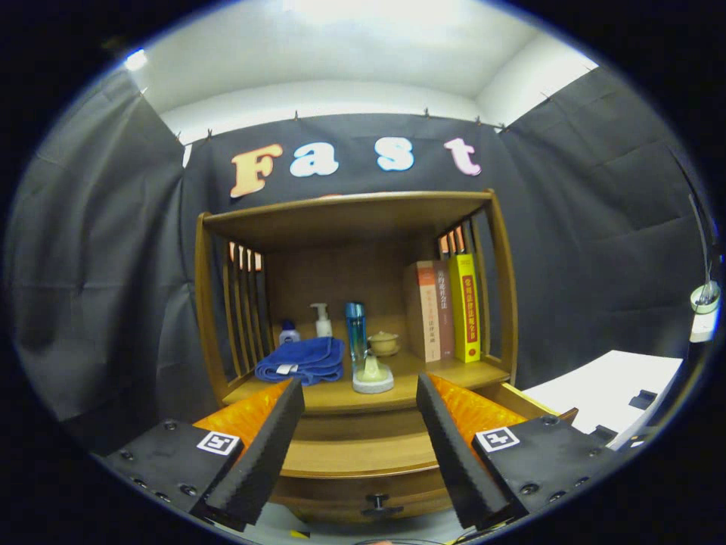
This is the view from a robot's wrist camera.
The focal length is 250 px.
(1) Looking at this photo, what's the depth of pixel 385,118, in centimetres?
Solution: About 123 centimetres.
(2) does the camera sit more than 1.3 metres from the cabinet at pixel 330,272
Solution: No.
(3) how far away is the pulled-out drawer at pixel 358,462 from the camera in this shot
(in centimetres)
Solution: 30 centimetres.
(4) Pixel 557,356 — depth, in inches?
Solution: 37 inches from the camera.
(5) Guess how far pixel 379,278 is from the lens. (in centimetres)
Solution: Roughly 76 centimetres from the viewpoint.
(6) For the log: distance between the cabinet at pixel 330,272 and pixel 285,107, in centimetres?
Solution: Estimated: 149 centimetres.
